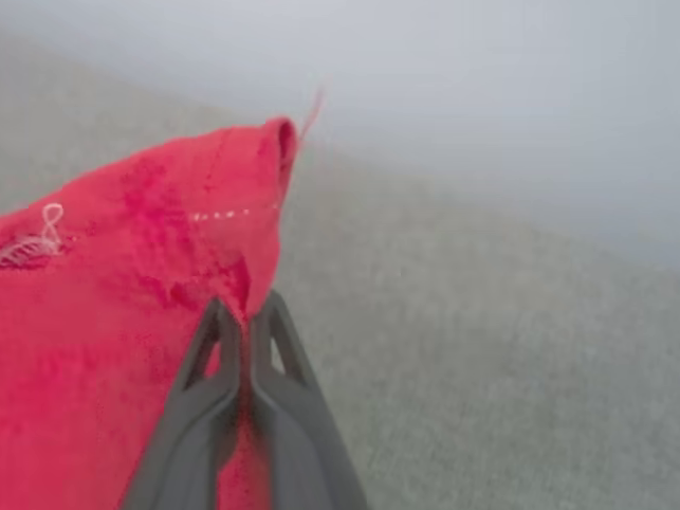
From the camera's viewpoint, is the point at x=520, y=451 closer in than the point at x=617, y=67? Write 1 for yes and 0 for no. Answer: 1
From the camera's viewpoint, is the point at x=517, y=158 closer in than the point at x=439, y=339? Write 1 for yes and 0 for no. Answer: 0
From the camera's viewpoint, is the point at x=565, y=430 closer in than the point at x=580, y=41? Write 1 for yes and 0 for no. Answer: 1
Camera distance of the point at x=316, y=220? I need it in cm. A rough figure will do. Answer: 25
